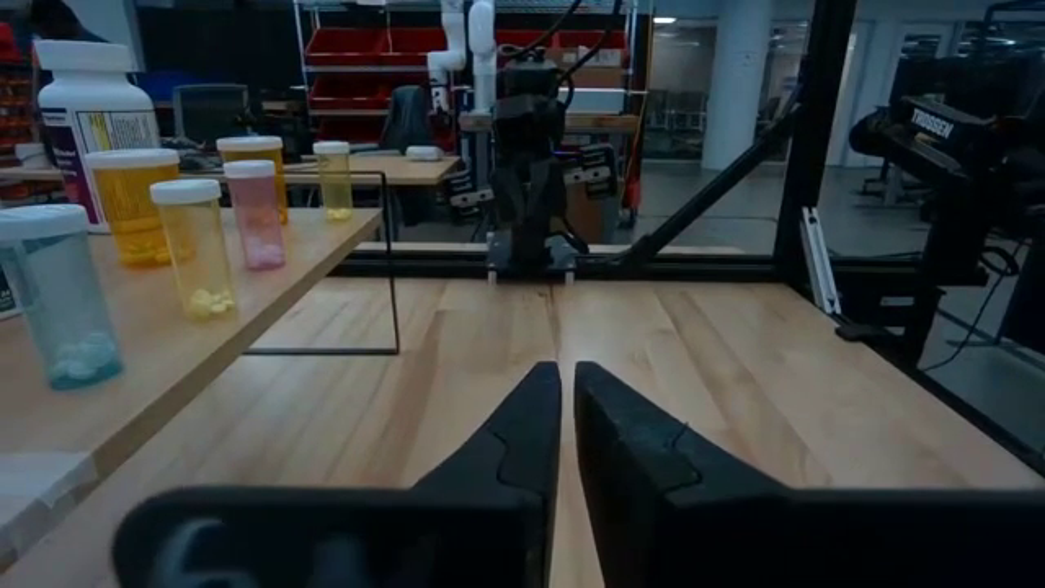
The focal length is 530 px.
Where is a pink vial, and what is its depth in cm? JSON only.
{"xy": [255, 213], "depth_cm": 30.6}
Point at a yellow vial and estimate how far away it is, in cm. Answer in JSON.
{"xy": [195, 244], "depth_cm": 23.6}
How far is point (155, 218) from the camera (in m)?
0.31
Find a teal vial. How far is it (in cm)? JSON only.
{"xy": [57, 294], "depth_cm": 18.2}
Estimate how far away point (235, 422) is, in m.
0.42
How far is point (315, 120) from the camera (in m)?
4.47
